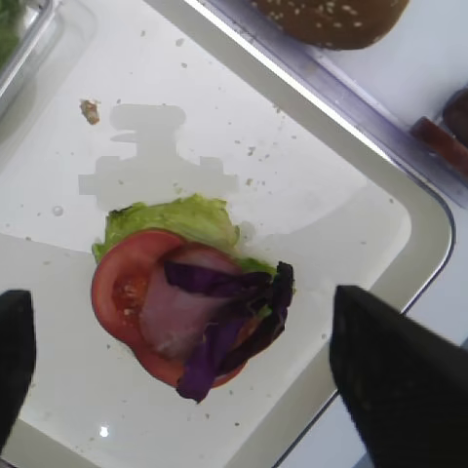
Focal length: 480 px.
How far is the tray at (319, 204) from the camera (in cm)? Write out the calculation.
Actual size ≈ 24.3 cm
Edges: (20, 418), (295, 83)
Size in the image = √((295 − 20)² + (418 − 83)²) = 433 px
Depth = focal length × actual size ÷ size in the image = 480 × 24.3 ÷ 433 = 26.9 cm
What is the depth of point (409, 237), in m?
0.273
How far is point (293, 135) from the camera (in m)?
0.259
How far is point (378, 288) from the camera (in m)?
0.274
